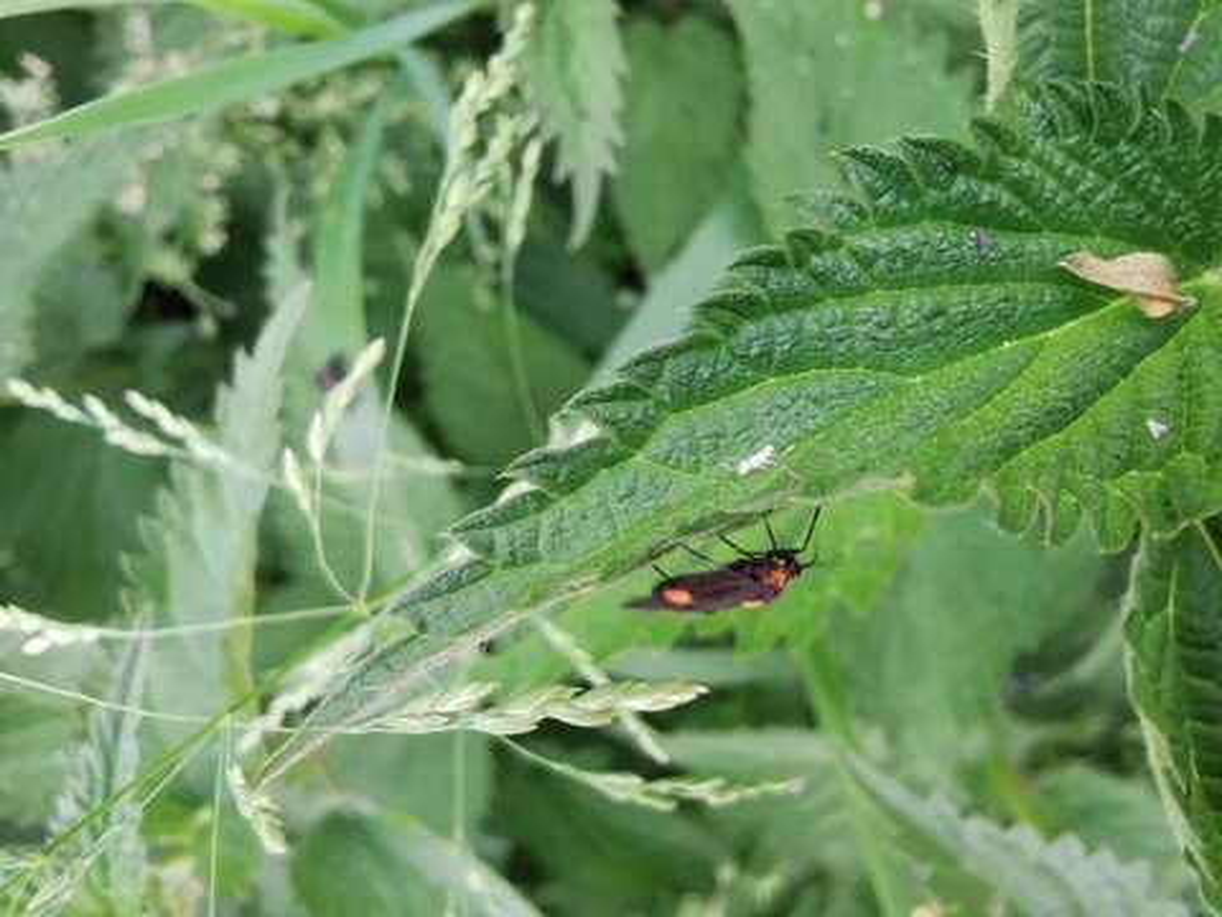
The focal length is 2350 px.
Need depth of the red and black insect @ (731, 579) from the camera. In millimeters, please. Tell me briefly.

Roughly 162mm from the viewpoint.

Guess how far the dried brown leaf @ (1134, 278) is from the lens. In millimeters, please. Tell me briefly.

Around 150mm.

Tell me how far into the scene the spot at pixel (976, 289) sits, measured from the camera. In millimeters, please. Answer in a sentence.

Its depth is about 150mm.

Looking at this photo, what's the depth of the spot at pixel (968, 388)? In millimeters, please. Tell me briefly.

About 148mm.

